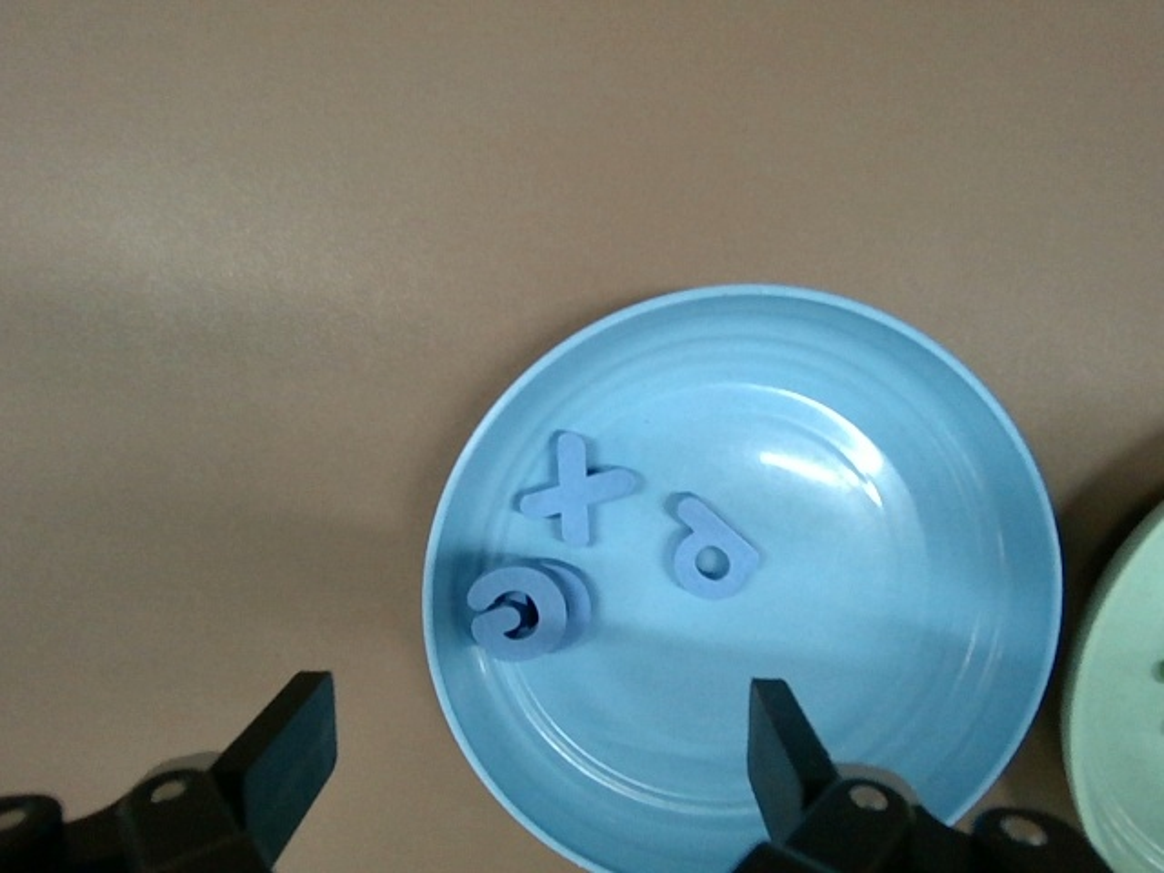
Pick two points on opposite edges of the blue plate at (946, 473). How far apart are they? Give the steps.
Actual size ≈ 19.5 cm
Edge pixels: (426, 642), (1050, 507)
Apparent size = √((1050 - 426)² + (642 - 507)²) = 638 px
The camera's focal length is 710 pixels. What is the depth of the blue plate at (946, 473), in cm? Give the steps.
Distance = focal length · actual size / apparent size = 710 · 19.5 / 638 = 21.7 cm
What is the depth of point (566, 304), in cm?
23.4
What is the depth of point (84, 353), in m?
0.236
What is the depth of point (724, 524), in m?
0.233
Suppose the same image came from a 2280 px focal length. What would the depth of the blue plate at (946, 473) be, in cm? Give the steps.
Distance = focal length · actual size / apparent size = 2280 · 19.5 / 638 = 69.7 cm
